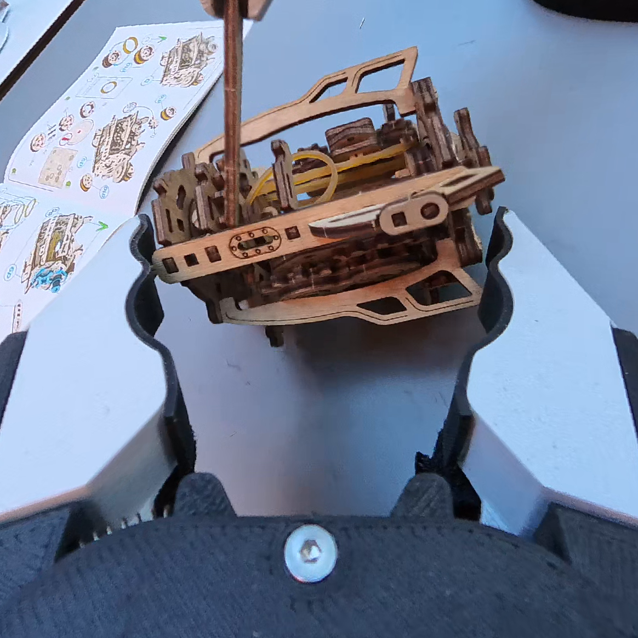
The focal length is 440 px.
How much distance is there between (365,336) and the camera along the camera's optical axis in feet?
0.541

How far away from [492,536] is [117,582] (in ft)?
0.139

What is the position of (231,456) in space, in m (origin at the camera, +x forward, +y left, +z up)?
(0.171, 0.032, -0.047)

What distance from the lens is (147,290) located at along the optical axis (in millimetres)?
101

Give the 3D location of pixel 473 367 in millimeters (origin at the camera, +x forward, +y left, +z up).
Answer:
(79, -27, -8)

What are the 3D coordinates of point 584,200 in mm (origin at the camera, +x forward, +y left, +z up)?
(149, -93, 42)

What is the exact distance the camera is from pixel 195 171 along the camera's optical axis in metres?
0.116

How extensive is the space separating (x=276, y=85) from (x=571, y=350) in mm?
212

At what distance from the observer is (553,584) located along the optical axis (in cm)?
5.3

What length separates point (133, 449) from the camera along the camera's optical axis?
0.070m

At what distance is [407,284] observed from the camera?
0.114m

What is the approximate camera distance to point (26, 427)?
0.073 m

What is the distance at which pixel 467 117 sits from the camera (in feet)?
0.364

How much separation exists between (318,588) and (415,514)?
1.6cm

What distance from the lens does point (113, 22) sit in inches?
12.97

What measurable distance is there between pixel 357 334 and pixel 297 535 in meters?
0.112
